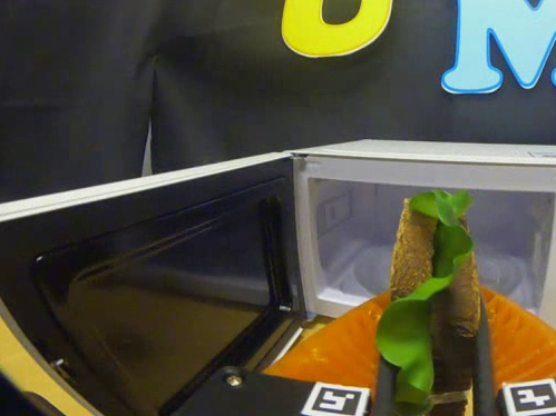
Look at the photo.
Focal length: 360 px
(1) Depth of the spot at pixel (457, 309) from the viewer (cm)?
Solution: 10.2
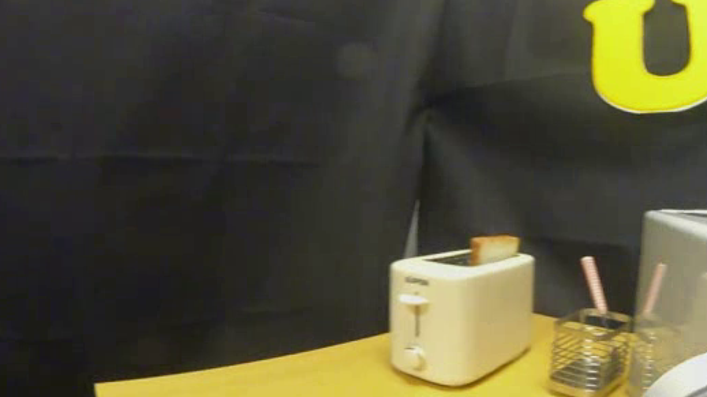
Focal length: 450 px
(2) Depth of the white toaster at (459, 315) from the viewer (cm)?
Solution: 48.8
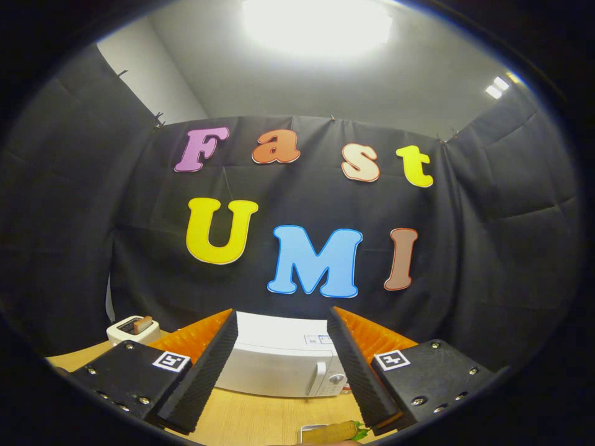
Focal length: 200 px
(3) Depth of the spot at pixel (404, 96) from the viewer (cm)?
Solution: 156.1
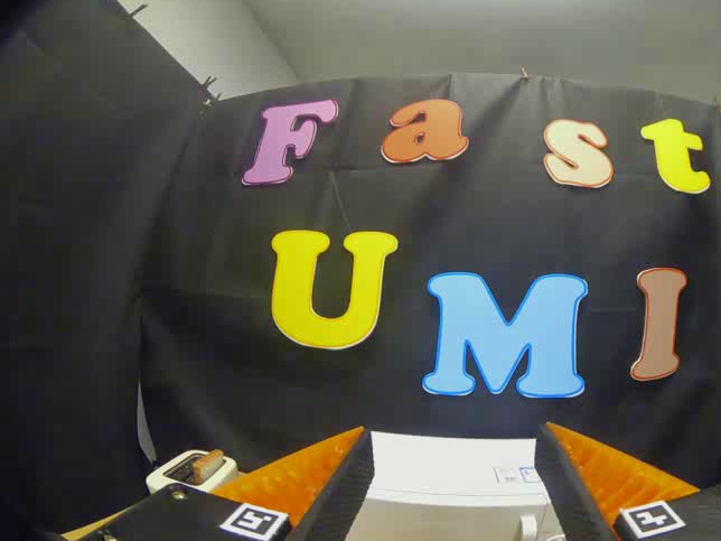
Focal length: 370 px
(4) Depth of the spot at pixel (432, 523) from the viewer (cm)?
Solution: 39.4
